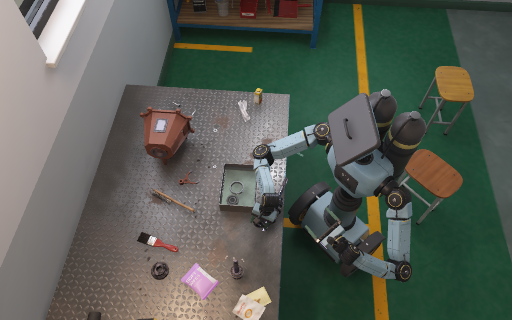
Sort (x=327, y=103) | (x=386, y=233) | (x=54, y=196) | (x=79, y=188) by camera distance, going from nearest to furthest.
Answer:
(x=54, y=196), (x=79, y=188), (x=386, y=233), (x=327, y=103)

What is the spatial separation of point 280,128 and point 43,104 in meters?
1.304

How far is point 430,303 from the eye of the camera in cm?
257.2

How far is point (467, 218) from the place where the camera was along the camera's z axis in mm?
2885

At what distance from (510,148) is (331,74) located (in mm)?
1549

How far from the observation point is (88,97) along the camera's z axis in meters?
2.213

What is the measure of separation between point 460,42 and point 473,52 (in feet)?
0.522

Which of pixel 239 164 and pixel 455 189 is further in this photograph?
pixel 455 189

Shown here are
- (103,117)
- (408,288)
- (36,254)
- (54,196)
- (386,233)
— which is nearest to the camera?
(36,254)

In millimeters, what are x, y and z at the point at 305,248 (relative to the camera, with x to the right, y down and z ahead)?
(336, 600, 2767)

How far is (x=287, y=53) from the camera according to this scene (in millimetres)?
3780

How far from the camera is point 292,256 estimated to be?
2.737 meters

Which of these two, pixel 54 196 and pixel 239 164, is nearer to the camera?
pixel 54 196

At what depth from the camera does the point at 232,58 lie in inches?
147.43

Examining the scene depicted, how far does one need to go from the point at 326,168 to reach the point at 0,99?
2199 mm

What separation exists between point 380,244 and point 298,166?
0.858 m

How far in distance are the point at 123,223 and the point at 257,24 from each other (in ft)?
7.491

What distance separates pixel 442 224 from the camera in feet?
9.386

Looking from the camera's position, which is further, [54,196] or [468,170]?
[468,170]

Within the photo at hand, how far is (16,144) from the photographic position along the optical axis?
1626 mm

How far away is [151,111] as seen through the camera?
7.442 ft

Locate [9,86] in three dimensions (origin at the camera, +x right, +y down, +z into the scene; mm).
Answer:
(-942, -281, 1559)

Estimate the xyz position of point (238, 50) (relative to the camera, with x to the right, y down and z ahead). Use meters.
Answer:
(-0.163, -1.021, 3.801)
